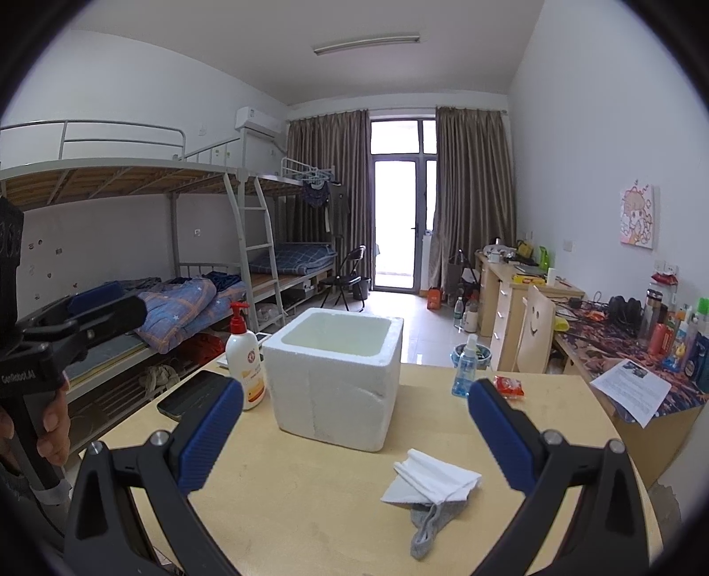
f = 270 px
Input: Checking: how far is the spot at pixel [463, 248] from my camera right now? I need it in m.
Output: around 3.34 m
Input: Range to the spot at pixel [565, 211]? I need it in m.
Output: around 1.57 m
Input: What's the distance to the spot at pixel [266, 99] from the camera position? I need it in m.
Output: around 3.04 m
